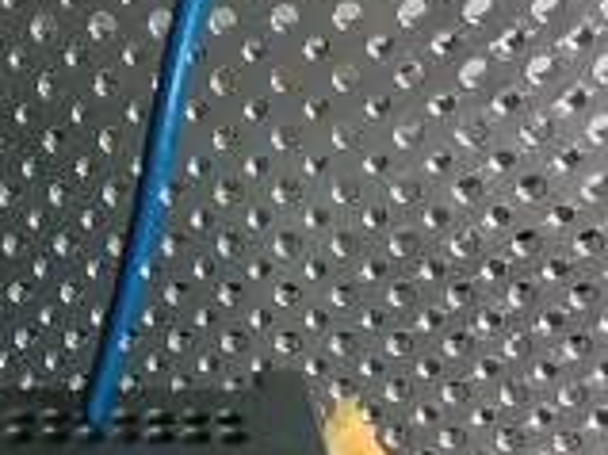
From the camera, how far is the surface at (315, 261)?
~420 millimetres
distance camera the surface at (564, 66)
~387 millimetres
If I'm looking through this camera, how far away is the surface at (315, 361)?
~438 millimetres
